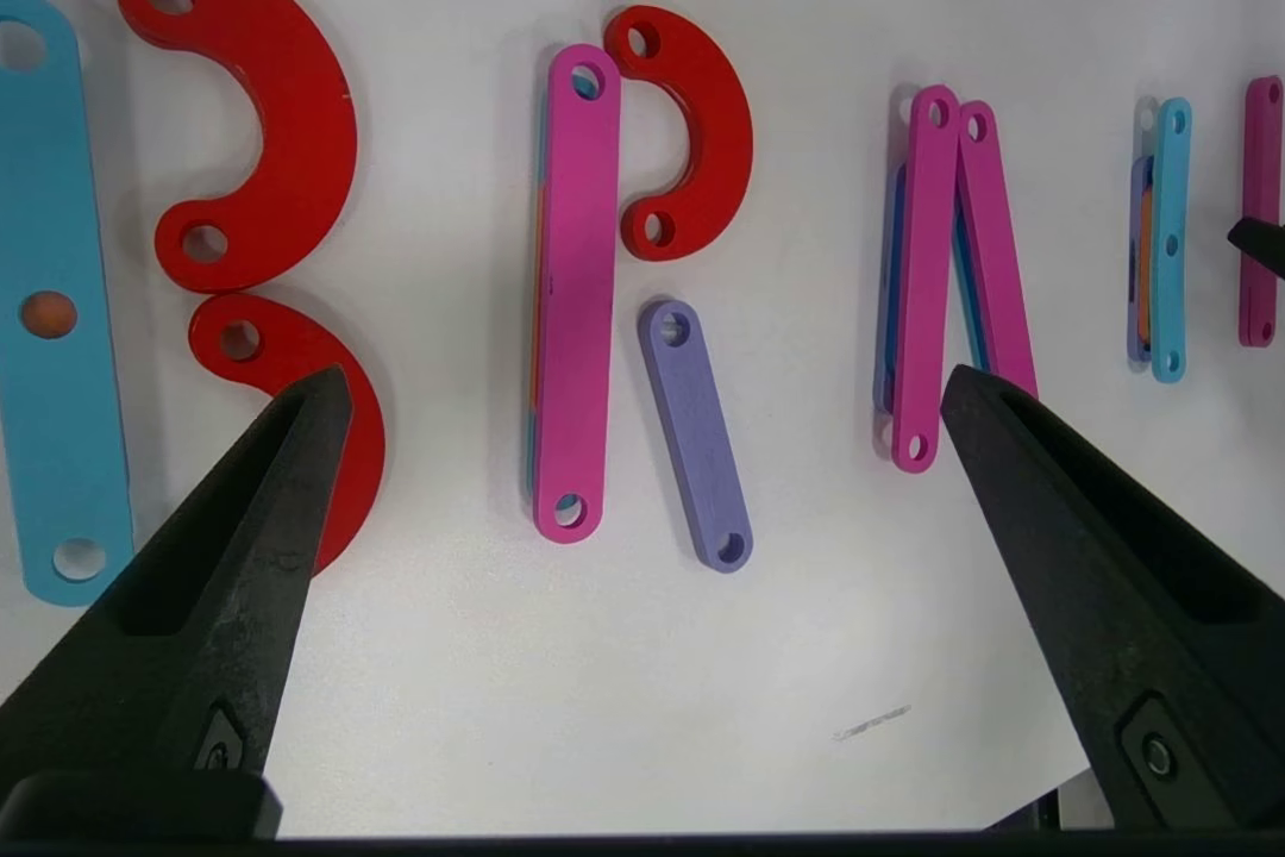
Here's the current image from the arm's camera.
Q: If the long pink bar at pixel (983, 182) and the purple plastic bar at pixel (671, 331) got mixed up and traded places, where would the long pink bar at pixel (983, 182) sit relative to the purple plastic bar at pixel (671, 331) afterward, left or right?
A: left
Q: If a scanner swept across the photo starting from its left edge, which would it reach first, the purple plastic bar at pixel (671, 331) or the long pink bar at pixel (983, 182)?
A: the purple plastic bar
Q: Reading the image line by line, starting at the top like a page of text, which of the purple plastic bar at pixel (671, 331) or the long pink bar at pixel (983, 182) comes earlier?
A: the long pink bar
